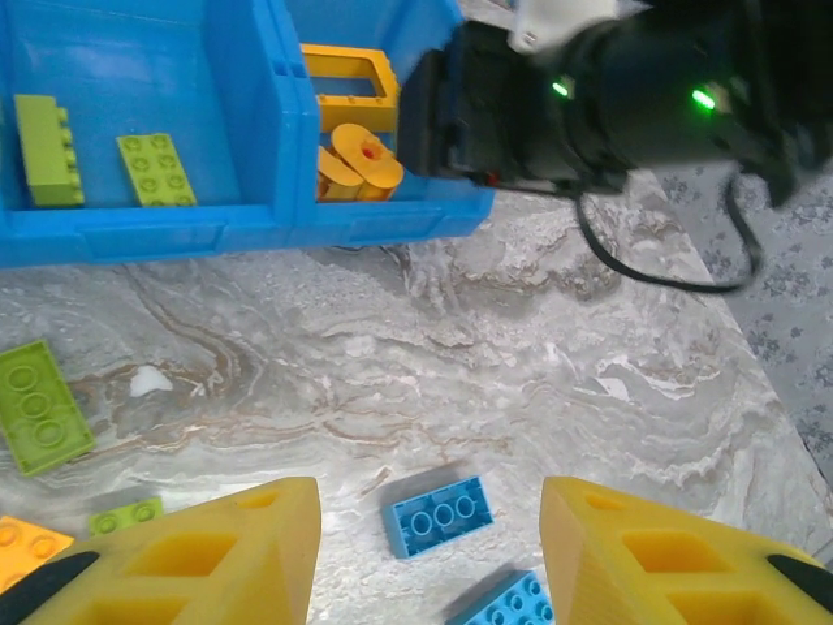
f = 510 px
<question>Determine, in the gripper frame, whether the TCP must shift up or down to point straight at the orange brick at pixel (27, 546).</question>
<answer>Down.</answer>
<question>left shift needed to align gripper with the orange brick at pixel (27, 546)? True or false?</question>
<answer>True.</answer>
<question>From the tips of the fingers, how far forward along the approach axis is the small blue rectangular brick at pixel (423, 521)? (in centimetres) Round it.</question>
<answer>16 centimetres.</answer>
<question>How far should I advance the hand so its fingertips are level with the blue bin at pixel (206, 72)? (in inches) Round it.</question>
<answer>15 inches.</answer>
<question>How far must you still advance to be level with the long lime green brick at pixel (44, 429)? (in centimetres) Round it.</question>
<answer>13 centimetres.</answer>
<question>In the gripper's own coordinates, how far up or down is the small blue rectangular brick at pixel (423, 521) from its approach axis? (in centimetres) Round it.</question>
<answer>Down by 18 centimetres.</answer>
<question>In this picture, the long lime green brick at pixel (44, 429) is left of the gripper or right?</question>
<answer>Left.</answer>
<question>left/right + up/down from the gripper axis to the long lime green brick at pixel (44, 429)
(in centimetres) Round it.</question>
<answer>Left by 19 centimetres; down by 9 centimetres.</answer>
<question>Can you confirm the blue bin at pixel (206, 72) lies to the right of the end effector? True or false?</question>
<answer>False.</answer>
